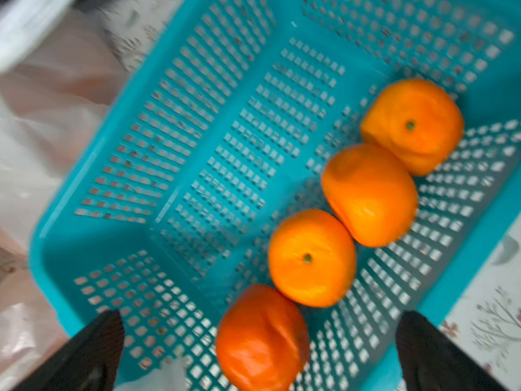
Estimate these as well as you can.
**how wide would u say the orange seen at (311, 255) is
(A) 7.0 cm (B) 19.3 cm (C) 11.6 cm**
(A)

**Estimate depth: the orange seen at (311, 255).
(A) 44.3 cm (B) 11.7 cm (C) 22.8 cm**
(C)

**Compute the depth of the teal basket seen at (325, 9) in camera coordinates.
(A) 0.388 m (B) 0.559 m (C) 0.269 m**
(C)

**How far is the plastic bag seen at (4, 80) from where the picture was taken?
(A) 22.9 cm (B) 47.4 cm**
(A)

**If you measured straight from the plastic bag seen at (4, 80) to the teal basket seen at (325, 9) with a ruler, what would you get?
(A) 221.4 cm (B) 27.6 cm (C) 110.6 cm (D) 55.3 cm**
(B)

